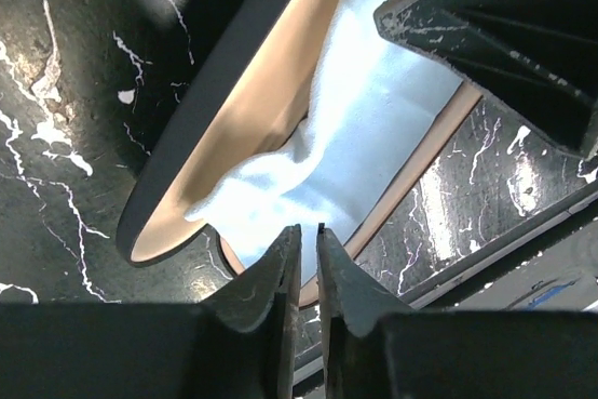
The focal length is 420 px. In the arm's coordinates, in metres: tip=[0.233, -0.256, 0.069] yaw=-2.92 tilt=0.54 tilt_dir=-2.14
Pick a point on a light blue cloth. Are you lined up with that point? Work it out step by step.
Light blue cloth: at (378, 95)
Spot straight below the gripper: (278, 193)
Offset right in the image ≈ 0.048 m
Offset up in the image ≈ 0.034 m
Image right, in the arm's axes = (cos(yaw), sin(yaw)) = (cos(-2.92), sin(-2.92)) = (-0.976, -0.220)
Image up, in the arm's axes = (-sin(yaw), cos(yaw)) = (0.220, -0.976)
Move = offset right * image right + offset up * image up = 0.048 * (-0.976, -0.220) + 0.034 * (0.220, -0.976) = (-0.039, -0.044) m
Target = tip + move = (0.233, -0.256) + (-0.039, -0.044) = (0.194, -0.300) m
Distance to move = sqrt((-0.039)^2 + (-0.044)^2) = 0.059 m
Lined up (within 0.02 m)? 0.059 >= 0.02, so no
